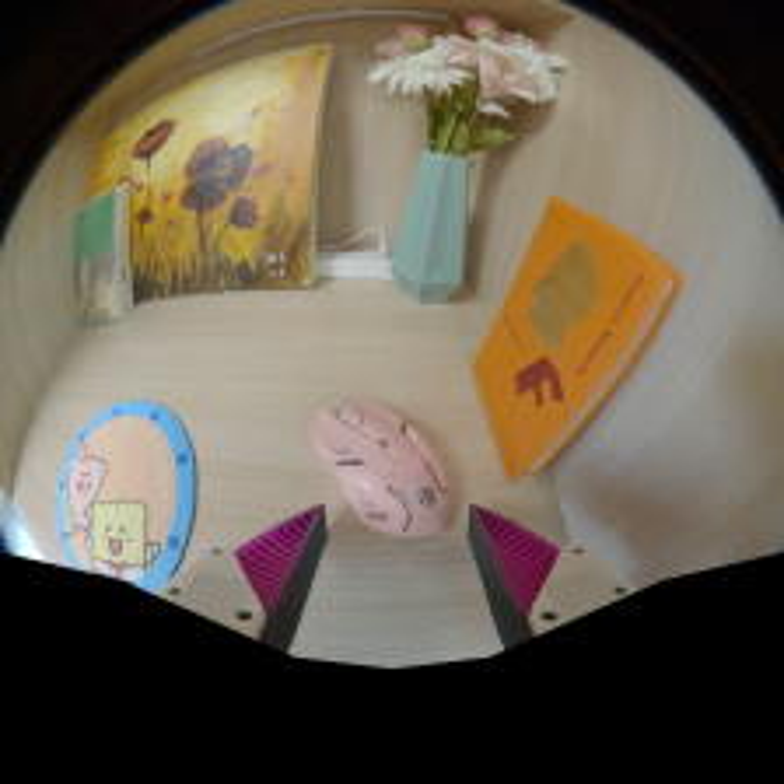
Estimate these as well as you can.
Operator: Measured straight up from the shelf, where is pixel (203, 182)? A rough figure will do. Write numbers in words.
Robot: eighteen centimetres
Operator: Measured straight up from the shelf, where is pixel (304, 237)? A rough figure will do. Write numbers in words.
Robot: eight centimetres
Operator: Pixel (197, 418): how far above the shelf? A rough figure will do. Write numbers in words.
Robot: zero centimetres
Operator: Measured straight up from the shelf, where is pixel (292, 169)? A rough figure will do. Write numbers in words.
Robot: seventeen centimetres
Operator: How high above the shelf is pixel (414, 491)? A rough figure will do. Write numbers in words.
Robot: three centimetres
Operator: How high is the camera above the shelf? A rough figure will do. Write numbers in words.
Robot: twenty-one centimetres
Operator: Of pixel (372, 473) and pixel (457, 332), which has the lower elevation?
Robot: pixel (457, 332)
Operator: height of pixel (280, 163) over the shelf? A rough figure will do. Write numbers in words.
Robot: eighteen centimetres
